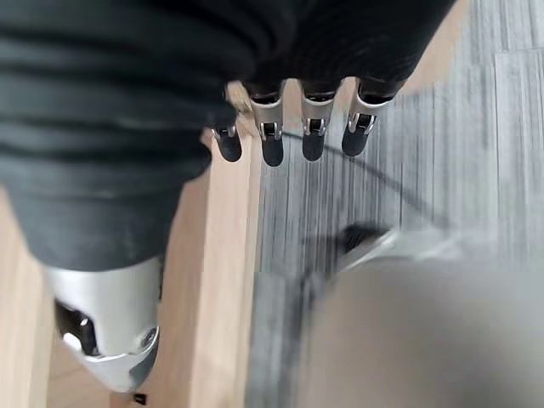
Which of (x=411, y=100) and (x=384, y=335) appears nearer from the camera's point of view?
(x=384, y=335)

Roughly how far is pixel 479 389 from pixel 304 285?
19.67 inches

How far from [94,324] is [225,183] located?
59.4cm

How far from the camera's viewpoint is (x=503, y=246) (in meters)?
0.51

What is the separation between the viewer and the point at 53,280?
0.06 metres

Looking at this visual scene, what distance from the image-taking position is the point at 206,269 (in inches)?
25.08

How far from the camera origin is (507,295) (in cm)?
13.6

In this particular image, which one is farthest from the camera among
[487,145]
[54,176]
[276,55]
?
[487,145]

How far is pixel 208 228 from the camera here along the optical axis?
2.131ft

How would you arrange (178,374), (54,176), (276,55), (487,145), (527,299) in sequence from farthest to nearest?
(178,374) > (487,145) > (527,299) > (276,55) > (54,176)

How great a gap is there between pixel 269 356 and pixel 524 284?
585 mm

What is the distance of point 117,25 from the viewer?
36 millimetres

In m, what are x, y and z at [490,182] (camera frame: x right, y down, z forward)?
(0.461, -0.069, 0.526)

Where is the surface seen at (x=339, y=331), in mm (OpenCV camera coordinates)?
(50, 69, 164)

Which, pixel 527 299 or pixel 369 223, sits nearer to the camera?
pixel 527 299

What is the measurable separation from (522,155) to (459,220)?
0.17 metres

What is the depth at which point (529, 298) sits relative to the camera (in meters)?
0.13

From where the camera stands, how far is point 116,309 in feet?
0.23

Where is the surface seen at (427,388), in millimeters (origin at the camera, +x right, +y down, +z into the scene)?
(88, 88, 137)

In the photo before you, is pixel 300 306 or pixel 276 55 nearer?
pixel 276 55

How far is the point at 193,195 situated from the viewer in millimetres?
671

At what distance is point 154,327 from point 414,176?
0.62m

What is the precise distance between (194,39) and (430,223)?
24.76 inches
